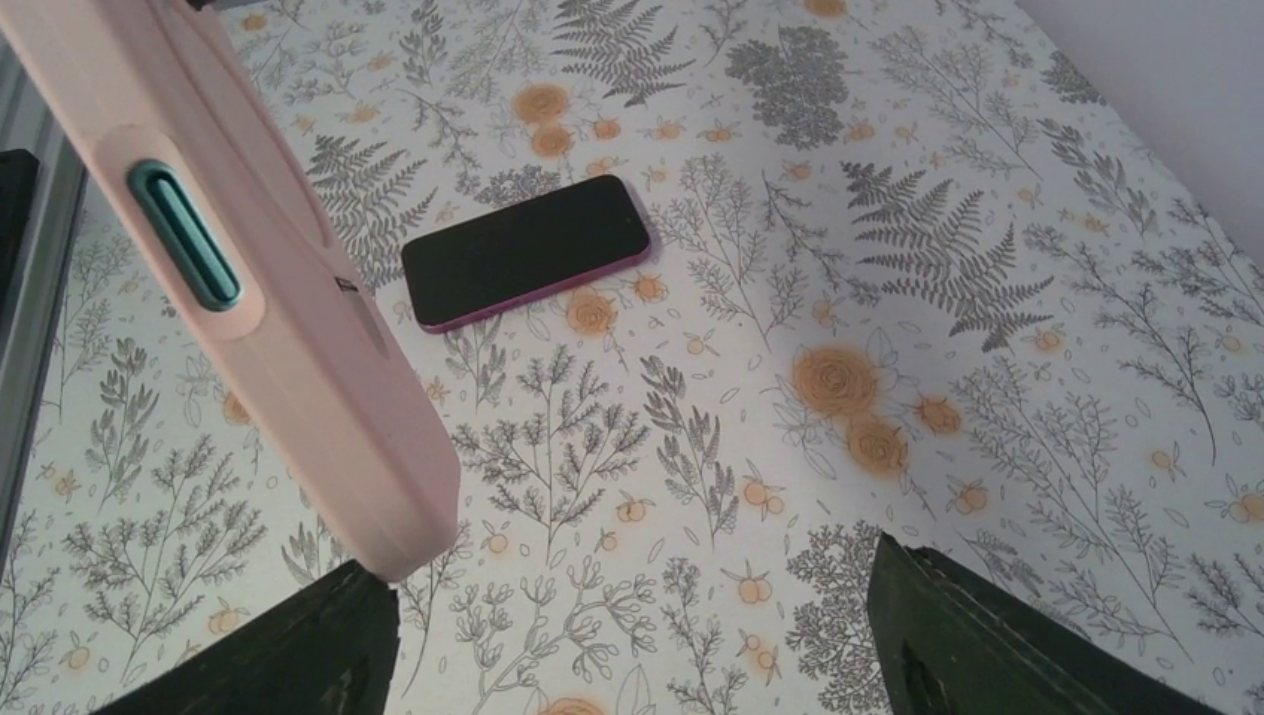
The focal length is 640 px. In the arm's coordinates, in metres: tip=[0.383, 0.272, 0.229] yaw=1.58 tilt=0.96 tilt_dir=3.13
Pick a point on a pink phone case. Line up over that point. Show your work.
Pink phone case: pixel (128, 60)
Going straight down, the gripper lands at: (644, 682)
Offset right in the picture ≈ -0.061 m
Offset up in the picture ≈ 0.049 m
Picture right, in the arm's axes = (cos(yaw), sin(yaw)) = (cos(1.58), sin(1.58)) = (-0.009, 1.000)
Picture up, in the arm's axes = (-sin(yaw), cos(yaw)) = (-1.000, -0.009)
Move = offset right · picture right + offset up · picture up = -0.061 · (-0.009, 1.000) + 0.049 · (-1.000, -0.009) = (-0.048, -0.061) m
New position = tip + move = (0.383, 0.272) + (-0.048, -0.061) = (0.335, 0.211) m
Distance to move = √((-0.048)² + (-0.061)²) = 0.078 m
Lined up before the move (within 0.02 m)? 0.078 ≥ 0.02, so no
